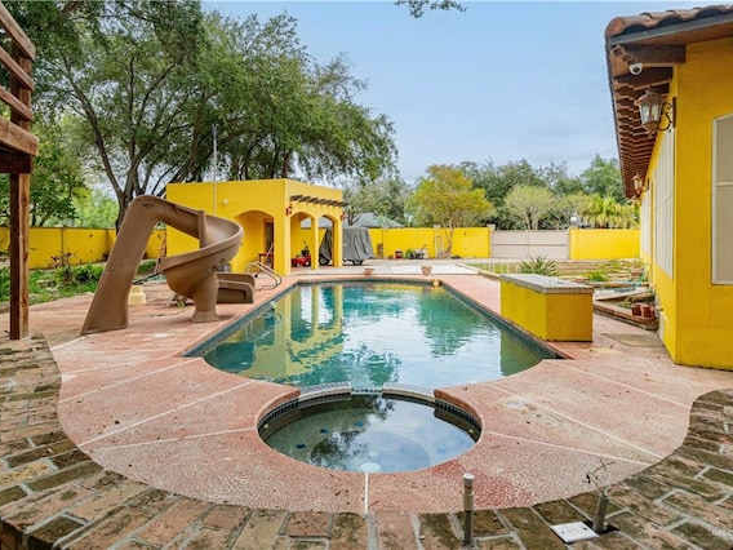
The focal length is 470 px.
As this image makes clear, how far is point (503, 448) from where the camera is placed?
3048 millimetres

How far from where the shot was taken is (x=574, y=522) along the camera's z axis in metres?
2.04

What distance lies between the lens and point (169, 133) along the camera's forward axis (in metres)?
19.0

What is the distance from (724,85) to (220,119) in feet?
54.6

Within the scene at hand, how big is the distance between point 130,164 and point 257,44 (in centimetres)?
662

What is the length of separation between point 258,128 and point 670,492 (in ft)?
60.2

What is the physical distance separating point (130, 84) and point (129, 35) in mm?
2799

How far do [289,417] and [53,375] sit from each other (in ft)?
6.51

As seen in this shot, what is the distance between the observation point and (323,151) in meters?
21.9

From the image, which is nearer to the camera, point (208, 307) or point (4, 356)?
point (4, 356)

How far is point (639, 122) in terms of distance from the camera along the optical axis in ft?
24.9

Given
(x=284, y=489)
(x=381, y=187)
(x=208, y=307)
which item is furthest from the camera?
(x=381, y=187)

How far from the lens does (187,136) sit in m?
20.1

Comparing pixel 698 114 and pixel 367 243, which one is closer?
pixel 698 114

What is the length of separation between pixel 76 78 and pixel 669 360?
1905 centimetres

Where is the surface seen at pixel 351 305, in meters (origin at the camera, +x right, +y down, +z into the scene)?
(-0.39, 0.79, 12.33)

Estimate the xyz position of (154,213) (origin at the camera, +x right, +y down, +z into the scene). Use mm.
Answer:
(-3568, -1030, 7972)

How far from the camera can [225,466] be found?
9.30 ft

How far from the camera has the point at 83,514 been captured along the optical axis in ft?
6.85

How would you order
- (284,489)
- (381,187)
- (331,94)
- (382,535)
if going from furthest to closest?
(381,187)
(331,94)
(284,489)
(382,535)

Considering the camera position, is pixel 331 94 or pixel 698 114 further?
pixel 331 94

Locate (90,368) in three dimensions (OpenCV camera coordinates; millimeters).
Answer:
(-3016, 1025, 5202)

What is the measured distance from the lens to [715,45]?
4.62 m
